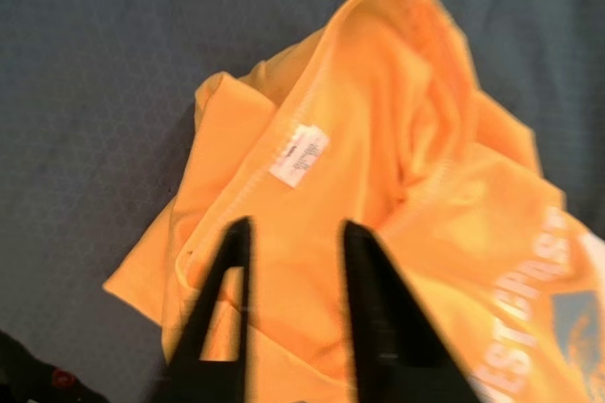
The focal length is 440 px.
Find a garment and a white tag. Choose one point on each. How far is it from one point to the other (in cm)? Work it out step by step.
Garment: at (358, 134), depth ~ 20.1 cm
White tag: at (307, 144), depth ~ 19.7 cm
Gap across the image ~ 2.5 cm
Depth gap = 20.1 - 19.7 = 0.4 cm
Straight-line distance = sqrt(gap across the image**2 + depth gap**2) = sqrt(2.5**2 + 0.4**2) = 2.5 cm
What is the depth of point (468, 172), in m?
0.213
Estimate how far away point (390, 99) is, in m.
0.202
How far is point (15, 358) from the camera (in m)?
0.552
